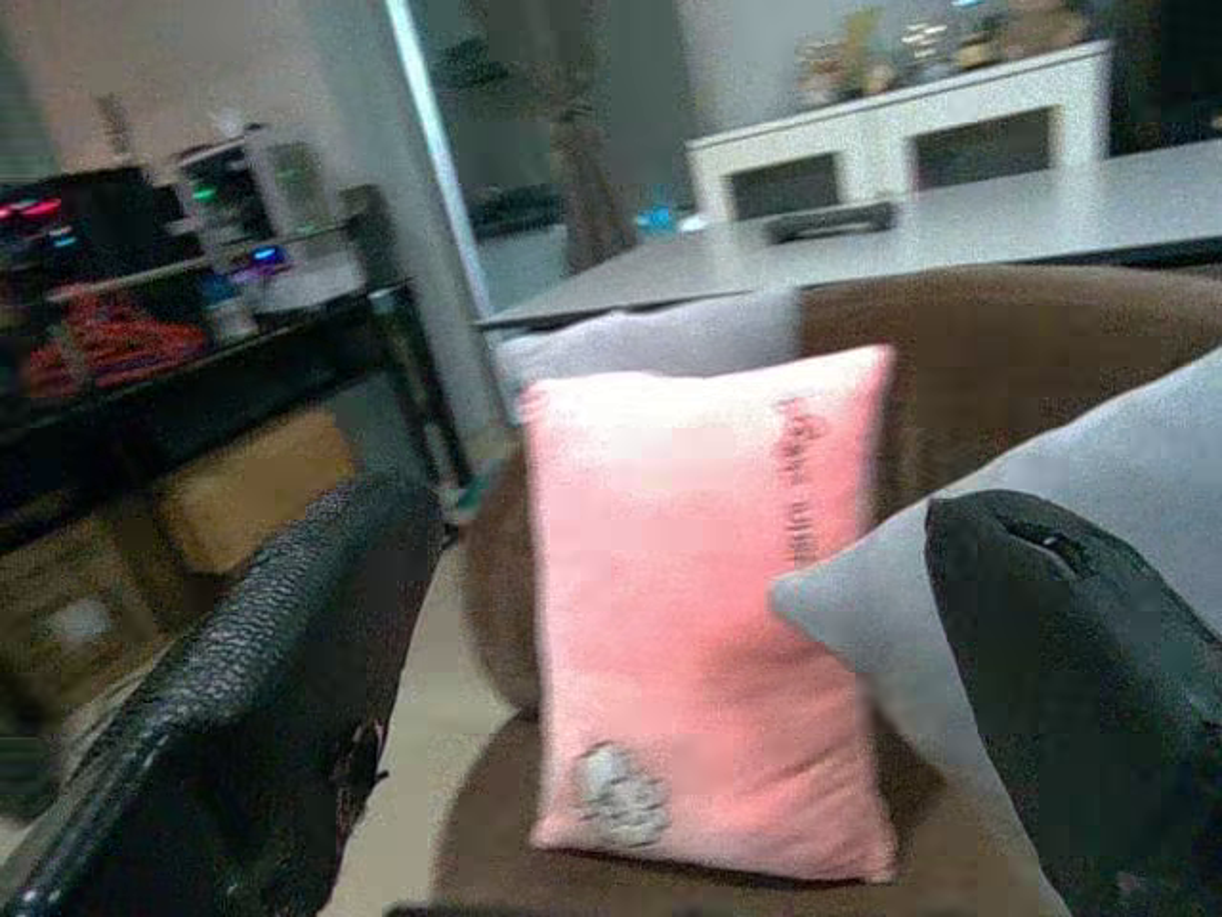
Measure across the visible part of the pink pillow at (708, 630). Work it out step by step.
Physical span: about 36.0 cm
Endpoints: (707, 379), (709, 865)
Apparent span = sqrt((709 - 707)^2 + (865 - 379)^2) = 486 px
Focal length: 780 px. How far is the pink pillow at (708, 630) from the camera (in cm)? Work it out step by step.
Distance from the camera = focal length * physical span / apparent span = 780 * 36.0 / 486 = 57.8 cm
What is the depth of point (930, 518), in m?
0.10
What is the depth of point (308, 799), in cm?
6.7
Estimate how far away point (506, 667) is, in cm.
80.8
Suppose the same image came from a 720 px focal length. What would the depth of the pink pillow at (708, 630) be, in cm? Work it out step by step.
Distance from the camera = focal length * physical span / apparent span = 720 * 36.0 / 486 = 53.3 cm
